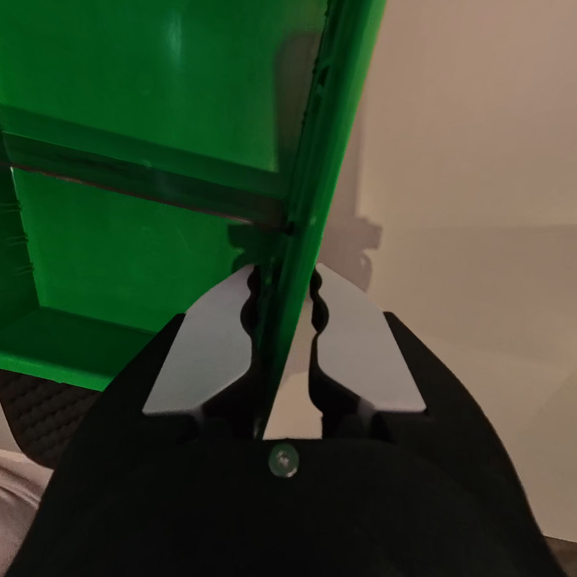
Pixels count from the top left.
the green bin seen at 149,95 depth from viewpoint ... 14.2 centimetres
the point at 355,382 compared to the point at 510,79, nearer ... the point at 355,382
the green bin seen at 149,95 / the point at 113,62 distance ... 2.3 centimetres
